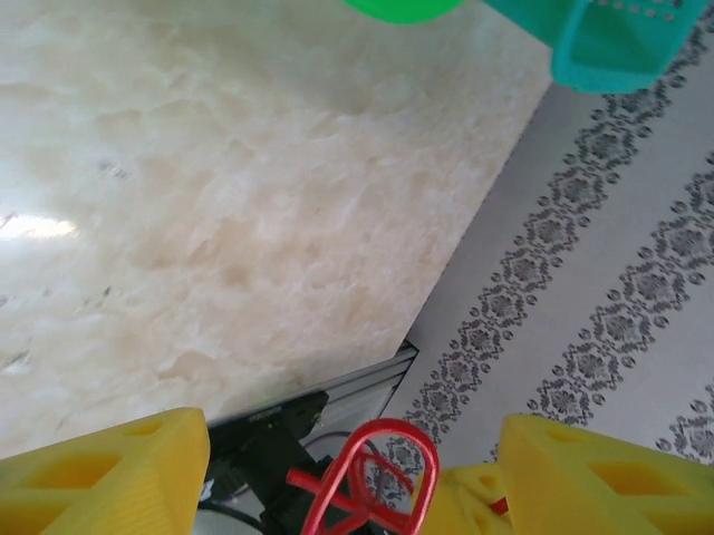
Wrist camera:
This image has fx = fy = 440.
From the viewpoint of this shot, is point (695, 378) under 30 cm away?
No
Is point (363, 275) more remote from the camera than point (378, 402)?
No
When you look at this picture and think about how far things are from the camera, which would you say is nearer, point (687, 83) or point (235, 100)?
The closer one is point (235, 100).
Give me the depth of point (343, 242).
About 37.8 cm from the camera.
What depth would a depth sensor at the camera report for point (106, 418)?
The camera is 29.3 cm from point (106, 418).
Checking: how far is point (235, 100) from point (343, 242)?
The distance is about 16.9 cm.
How far would I have to move to get from point (378, 402) to point (363, 275) in a straight line?
33.5 cm
